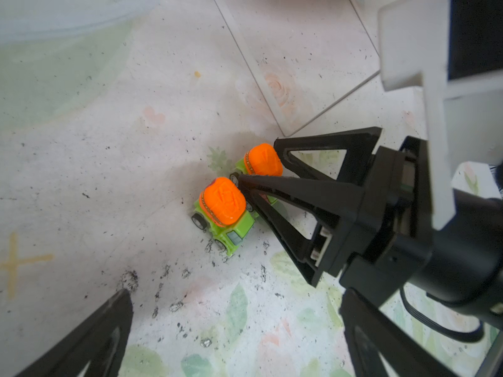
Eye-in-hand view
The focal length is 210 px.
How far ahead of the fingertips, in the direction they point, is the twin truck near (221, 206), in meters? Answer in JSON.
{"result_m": 0.055}
